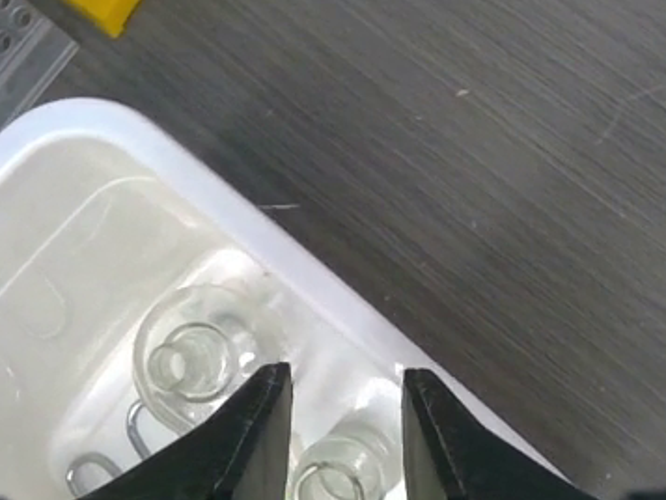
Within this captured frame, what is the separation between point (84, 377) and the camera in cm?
42.9

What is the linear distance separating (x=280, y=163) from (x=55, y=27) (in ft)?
0.51

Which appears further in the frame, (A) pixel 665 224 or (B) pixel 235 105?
(B) pixel 235 105

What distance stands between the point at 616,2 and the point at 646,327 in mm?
182

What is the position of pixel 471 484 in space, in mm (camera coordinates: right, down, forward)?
(16, 27, 83)

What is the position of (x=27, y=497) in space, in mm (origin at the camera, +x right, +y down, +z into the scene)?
(-183, 148, 433)

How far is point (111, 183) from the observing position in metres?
0.31

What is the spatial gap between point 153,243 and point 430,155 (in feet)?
0.53

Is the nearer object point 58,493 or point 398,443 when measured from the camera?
point 398,443

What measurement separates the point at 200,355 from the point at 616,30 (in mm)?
287

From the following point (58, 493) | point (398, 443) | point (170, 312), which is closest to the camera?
point (170, 312)

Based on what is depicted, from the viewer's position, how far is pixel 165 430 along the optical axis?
0.42 metres

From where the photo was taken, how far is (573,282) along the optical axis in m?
0.40

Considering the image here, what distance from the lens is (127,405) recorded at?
431 mm

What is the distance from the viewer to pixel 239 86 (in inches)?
17.51

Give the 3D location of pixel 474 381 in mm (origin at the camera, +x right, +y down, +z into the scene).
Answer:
(78, 73, 399)

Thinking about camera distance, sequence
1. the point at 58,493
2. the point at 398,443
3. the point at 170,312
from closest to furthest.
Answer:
the point at 170,312, the point at 398,443, the point at 58,493

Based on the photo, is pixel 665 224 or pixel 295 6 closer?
pixel 665 224

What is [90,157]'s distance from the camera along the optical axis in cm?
28.1

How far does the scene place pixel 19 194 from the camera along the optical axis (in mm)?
280

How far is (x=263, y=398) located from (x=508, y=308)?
0.30 metres

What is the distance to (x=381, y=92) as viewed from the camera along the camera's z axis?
16.90 inches

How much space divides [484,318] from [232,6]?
0.24 m
